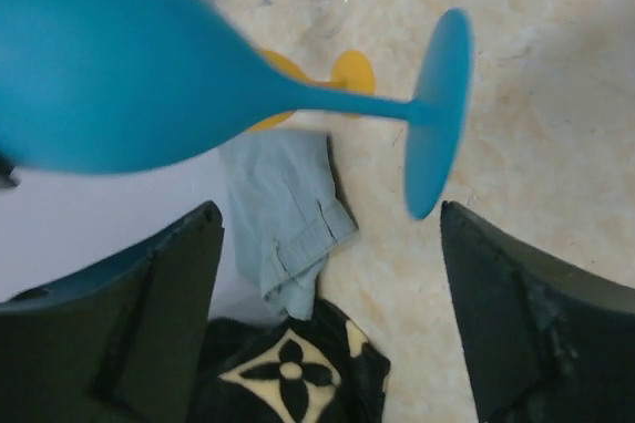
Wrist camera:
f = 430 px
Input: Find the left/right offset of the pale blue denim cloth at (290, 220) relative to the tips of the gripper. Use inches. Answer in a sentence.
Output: The side offset from the fingertips to the pale blue denim cloth at (290, 220) works out to 2.1 in to the left.
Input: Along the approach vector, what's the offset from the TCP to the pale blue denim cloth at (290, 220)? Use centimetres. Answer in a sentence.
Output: The gripper's remaining advance to be level with the pale blue denim cloth at (290, 220) is 22.3 cm.
